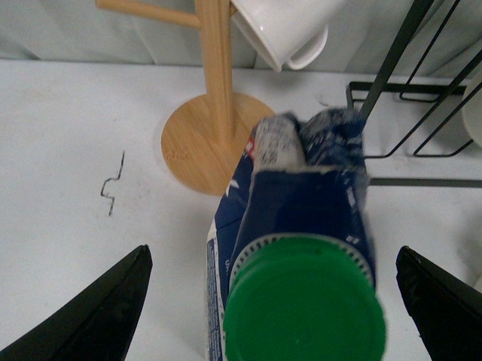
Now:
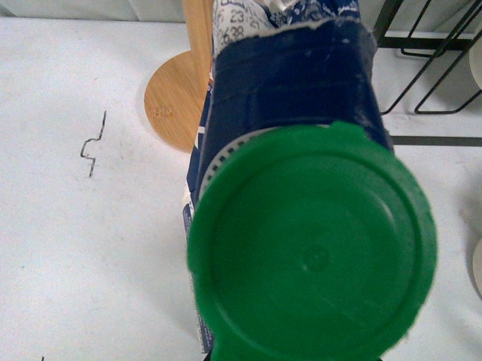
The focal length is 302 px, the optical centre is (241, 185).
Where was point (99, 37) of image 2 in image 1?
[118, 80]
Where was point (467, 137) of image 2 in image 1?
[463, 179]
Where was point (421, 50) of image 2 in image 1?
[419, 95]
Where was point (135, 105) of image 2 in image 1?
[151, 146]
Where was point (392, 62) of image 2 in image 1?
[391, 107]
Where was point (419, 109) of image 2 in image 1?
[418, 153]
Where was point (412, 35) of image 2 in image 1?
[411, 82]
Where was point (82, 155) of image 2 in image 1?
[102, 194]
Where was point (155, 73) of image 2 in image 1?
[171, 116]
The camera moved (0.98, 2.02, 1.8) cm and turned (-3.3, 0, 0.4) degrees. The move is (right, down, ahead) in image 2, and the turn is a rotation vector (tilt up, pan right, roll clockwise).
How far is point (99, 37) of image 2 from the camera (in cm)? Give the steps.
Match in image 1: (118, 80)
Lens distortion: small
Without the rotation = (118, 80) rotated by (3.3, 0, -0.4) degrees = (114, 61)
Shift in y = 61 - 37 = 24 px
Pixels from centre = 61 - 185 = -124 px
Depth = (focal length * move down - pixels from centre * move ahead) / shift = (302 * 2.02 - (-124) * 1.8) / 24 = (610.04 - (-223.2)) / 24 = 833.24 / 24 = 34.7 cm
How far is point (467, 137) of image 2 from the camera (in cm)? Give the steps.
Match in image 1: (463, 179)
Lens distortion: small
Without the rotation = (463, 179) rotated by (3.3, 0, -0.4) degrees = (464, 160)
Shift in y = 160 - 137 = 23 px
Pixels from centre = 160 - 185 = -25 px
Depth = (focal length * move down - pixels from centre * move ahead) / shift = (302 * 2.02 - (-25) * 1.8) / 23 = (610.04 - (-45)) / 23 = 655.04 / 23 = 28.5 cm
